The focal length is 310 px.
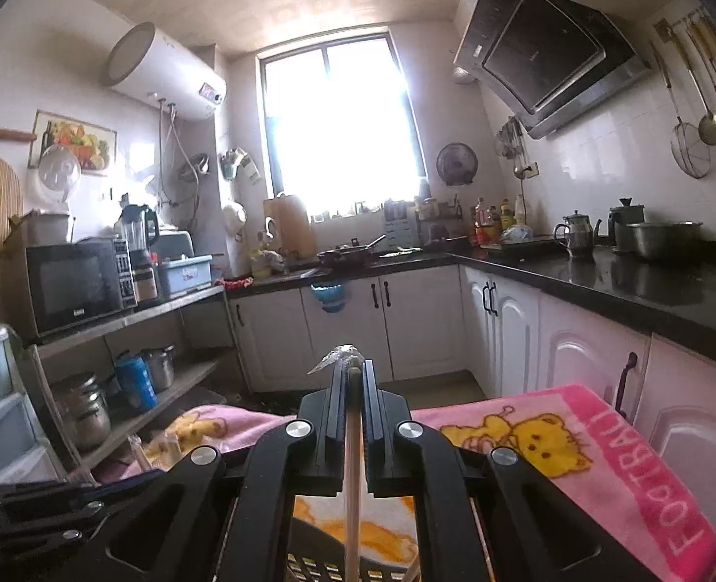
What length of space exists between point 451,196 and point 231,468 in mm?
2082

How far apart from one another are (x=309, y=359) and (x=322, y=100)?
190.1cm

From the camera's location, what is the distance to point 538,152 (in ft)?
4.303

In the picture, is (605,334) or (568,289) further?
(568,289)

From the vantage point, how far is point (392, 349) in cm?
157.3

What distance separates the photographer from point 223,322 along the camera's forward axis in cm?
160.1

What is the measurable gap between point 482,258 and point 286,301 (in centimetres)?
99.9

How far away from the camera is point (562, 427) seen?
1.115 ft

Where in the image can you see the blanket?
(602, 445)

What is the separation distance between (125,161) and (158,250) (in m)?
0.582

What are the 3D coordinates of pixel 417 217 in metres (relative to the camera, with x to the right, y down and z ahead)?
(0.393, -0.486, 1.953)

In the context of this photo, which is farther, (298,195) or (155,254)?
(298,195)

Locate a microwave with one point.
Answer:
[77,282]

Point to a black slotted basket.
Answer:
[326,579]

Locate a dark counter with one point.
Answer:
[651,286]

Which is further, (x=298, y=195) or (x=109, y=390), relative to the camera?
(x=298, y=195)

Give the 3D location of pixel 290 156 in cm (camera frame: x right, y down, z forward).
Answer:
(-50.5, -102.4, 211.2)

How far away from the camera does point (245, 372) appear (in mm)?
1628

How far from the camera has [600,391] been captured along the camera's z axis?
0.410 meters

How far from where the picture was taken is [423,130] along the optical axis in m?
1.879

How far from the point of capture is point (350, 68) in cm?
196.8
